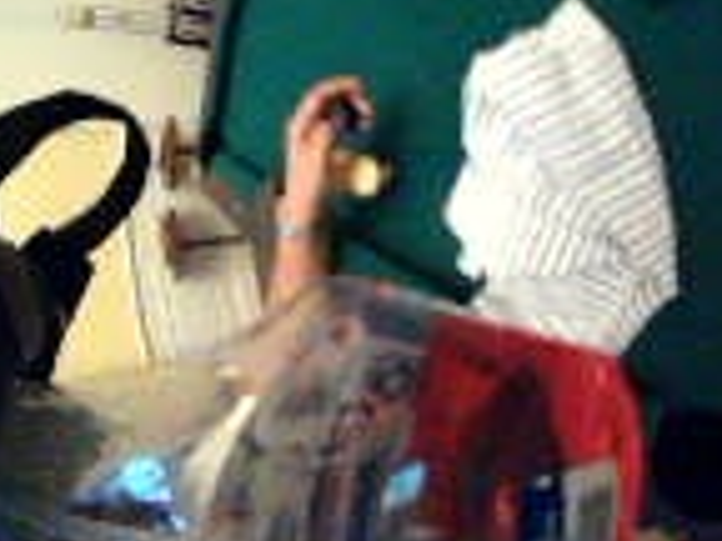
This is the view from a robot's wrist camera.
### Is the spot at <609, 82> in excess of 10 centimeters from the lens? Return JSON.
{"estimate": true}

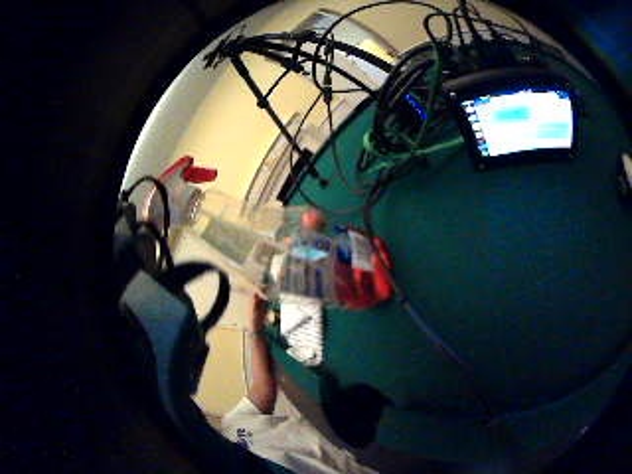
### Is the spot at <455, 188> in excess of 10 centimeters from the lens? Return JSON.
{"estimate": true}

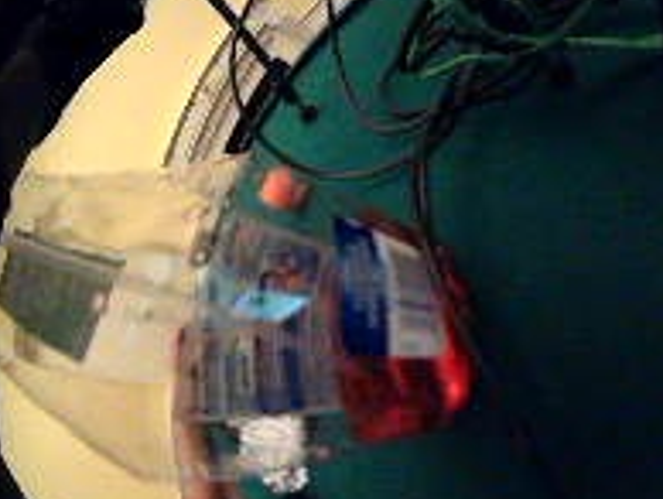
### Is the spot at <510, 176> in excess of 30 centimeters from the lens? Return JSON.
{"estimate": false}

